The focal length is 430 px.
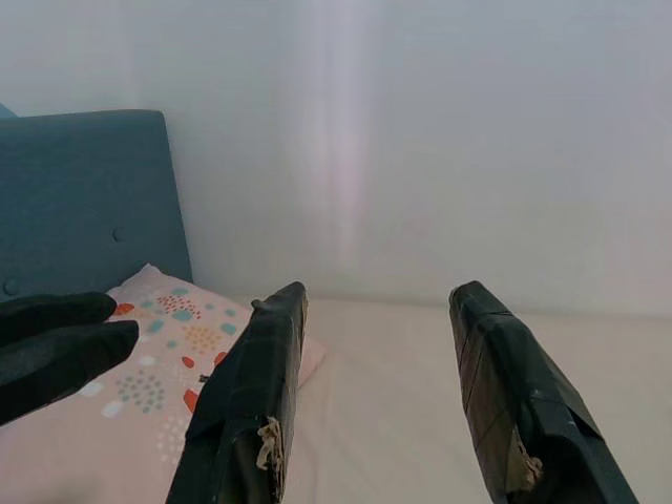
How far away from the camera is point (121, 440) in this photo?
0.445 metres

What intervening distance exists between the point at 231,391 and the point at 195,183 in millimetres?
929

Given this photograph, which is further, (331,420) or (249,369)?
(331,420)

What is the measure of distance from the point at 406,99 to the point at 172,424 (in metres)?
0.667

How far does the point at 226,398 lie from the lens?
66mm

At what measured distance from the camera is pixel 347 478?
56.6 cm

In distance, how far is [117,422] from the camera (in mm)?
458

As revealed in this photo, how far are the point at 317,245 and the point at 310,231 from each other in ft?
0.114

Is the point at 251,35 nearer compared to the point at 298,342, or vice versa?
the point at 298,342

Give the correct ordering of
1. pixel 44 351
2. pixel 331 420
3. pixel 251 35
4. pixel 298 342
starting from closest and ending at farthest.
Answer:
pixel 298 342, pixel 44 351, pixel 331 420, pixel 251 35

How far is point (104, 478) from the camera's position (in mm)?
411

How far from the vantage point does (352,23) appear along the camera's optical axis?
0.783 metres

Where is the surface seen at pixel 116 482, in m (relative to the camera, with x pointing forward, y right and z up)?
(0.413, -0.213, -0.226)

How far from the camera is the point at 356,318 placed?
901 mm

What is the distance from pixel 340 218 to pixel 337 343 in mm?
263

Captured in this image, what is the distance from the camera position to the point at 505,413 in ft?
0.225

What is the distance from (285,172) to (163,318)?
0.407 meters

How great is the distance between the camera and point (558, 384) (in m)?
0.066

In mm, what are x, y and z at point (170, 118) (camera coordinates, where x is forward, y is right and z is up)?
(891, -346, 274)

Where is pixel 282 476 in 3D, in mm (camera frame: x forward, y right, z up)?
(68, -9, -36)

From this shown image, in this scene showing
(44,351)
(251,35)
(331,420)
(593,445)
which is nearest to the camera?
(593,445)

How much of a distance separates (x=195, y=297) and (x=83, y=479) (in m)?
0.327
